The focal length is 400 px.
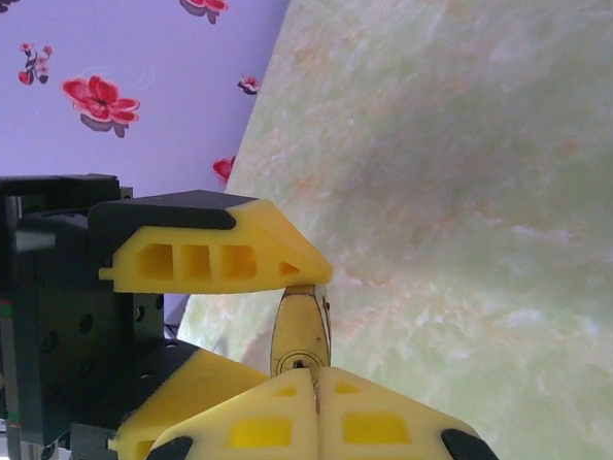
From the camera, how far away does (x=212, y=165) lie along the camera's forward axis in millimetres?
782

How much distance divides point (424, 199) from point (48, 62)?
63.2cm

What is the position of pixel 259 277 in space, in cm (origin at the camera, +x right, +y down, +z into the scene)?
(-1.4, 1.4, 11.8)

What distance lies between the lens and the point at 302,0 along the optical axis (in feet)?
2.222

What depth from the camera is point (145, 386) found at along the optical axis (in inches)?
5.52

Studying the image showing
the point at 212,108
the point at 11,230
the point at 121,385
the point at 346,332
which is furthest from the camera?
the point at 212,108

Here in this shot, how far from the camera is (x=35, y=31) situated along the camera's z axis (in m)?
0.615

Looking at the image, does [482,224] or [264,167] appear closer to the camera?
[482,224]

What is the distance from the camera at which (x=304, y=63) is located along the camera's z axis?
0.592 metres

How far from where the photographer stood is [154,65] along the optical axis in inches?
27.85

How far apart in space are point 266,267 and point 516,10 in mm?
317

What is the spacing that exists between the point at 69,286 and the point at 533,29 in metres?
0.337

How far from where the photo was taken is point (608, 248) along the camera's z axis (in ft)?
0.697

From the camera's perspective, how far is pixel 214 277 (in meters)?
0.116

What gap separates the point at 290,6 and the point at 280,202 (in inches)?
16.14

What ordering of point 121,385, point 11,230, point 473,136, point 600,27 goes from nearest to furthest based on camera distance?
1. point 11,230
2. point 121,385
3. point 600,27
4. point 473,136

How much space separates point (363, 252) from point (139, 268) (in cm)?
27.5

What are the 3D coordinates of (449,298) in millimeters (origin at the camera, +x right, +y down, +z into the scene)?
(101, 48, 281)

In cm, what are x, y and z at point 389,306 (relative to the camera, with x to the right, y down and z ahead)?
(6.7, 6.2, 32.3)

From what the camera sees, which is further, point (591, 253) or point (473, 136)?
point (473, 136)

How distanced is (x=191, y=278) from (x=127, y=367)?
0.206 ft

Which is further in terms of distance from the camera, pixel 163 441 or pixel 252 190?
pixel 252 190

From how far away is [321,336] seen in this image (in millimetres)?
115
